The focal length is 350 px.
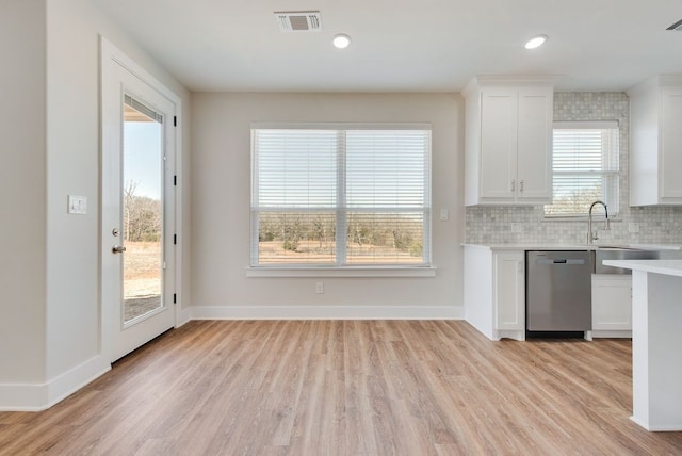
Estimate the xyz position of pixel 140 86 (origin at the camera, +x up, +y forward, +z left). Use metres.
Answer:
(1.21, 2.97, 1.72)

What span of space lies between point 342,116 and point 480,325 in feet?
8.91

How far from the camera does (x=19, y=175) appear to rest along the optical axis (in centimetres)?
201

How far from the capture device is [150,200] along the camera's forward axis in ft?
10.5

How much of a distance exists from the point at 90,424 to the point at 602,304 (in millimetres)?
4115

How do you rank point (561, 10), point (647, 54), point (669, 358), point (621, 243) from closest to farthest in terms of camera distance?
1. point (669, 358)
2. point (561, 10)
3. point (647, 54)
4. point (621, 243)

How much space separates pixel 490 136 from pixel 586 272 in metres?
1.58

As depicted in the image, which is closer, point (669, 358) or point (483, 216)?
point (669, 358)

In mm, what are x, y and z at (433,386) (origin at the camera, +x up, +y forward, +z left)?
(-1054, 2311, -614)

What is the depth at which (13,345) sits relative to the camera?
2.00 m

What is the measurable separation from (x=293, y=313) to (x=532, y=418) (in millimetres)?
2586

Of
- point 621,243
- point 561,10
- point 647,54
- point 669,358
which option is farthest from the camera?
point 621,243

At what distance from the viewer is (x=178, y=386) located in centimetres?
231

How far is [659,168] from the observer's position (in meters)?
3.55

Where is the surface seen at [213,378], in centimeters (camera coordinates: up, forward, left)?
(-105, 242, 89)

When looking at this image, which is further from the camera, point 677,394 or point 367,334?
point 367,334

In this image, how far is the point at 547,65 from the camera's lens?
10.8ft

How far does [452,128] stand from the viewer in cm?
400

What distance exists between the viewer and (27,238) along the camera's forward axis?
2.01m

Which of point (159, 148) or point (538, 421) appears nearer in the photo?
point (538, 421)

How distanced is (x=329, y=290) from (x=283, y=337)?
849 mm

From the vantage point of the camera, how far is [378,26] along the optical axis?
267 centimetres

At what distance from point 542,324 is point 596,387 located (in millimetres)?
980
